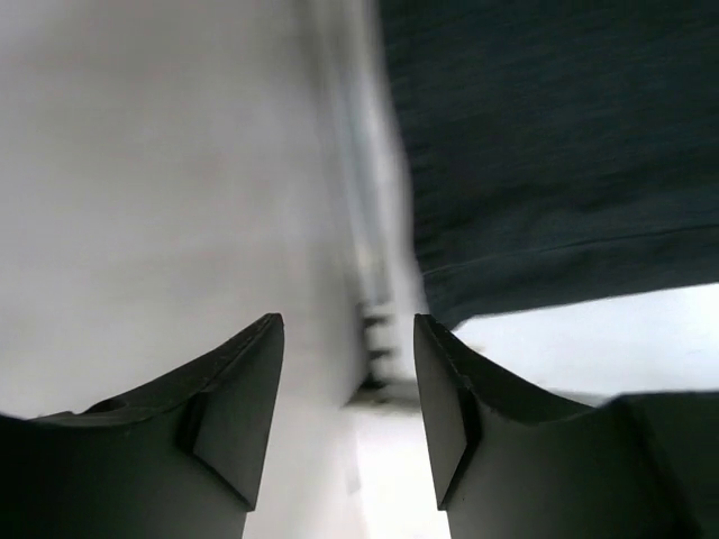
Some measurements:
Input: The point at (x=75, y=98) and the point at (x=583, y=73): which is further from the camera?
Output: point at (x=583, y=73)
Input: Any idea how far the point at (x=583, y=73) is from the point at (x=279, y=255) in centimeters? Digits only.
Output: 19.3
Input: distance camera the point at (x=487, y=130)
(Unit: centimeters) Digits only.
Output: 23.6
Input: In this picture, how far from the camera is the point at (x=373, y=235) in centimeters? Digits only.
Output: 28.8
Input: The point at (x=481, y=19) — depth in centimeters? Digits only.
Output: 21.9
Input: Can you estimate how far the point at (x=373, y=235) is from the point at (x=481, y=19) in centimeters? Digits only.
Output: 13.3
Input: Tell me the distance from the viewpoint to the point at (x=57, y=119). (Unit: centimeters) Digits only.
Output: 15.2
